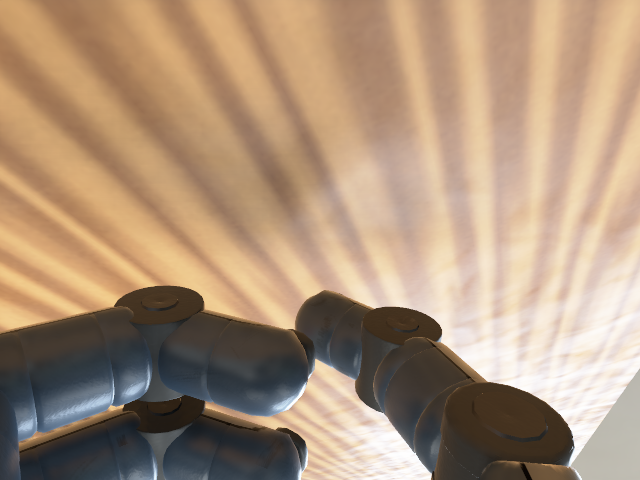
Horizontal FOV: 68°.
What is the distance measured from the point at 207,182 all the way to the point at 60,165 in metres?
0.033

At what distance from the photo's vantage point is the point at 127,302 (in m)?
0.088

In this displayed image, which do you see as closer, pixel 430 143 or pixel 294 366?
pixel 294 366

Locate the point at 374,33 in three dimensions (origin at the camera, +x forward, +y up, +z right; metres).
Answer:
(0.093, 0.041, 0.011)

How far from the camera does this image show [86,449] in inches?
3.29

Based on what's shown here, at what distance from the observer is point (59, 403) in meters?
0.073

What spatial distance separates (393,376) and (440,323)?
0.128m

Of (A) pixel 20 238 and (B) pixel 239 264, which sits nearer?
(A) pixel 20 238

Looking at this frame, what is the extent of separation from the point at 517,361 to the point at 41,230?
26.0 cm

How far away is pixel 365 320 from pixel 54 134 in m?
0.079

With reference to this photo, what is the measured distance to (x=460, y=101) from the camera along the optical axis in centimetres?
11.1

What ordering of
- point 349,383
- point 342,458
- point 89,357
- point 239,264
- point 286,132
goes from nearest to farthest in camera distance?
point 89,357, point 286,132, point 239,264, point 349,383, point 342,458

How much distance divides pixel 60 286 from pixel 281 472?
100mm

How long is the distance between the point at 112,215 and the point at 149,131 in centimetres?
3.2

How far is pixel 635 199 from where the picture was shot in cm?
15.7

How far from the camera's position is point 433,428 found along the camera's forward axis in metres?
0.084

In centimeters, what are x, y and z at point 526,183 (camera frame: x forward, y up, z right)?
(14.0, 1.7, 6.1)

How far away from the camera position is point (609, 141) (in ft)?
0.428

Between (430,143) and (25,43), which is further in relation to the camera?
(430,143)

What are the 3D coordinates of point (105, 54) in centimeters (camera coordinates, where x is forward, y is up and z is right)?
(8.8, 3.5, -4.0)

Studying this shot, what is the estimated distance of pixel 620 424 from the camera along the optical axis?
116.2 cm

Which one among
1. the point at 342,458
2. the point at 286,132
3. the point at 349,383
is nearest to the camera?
the point at 286,132

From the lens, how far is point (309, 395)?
0.904 feet
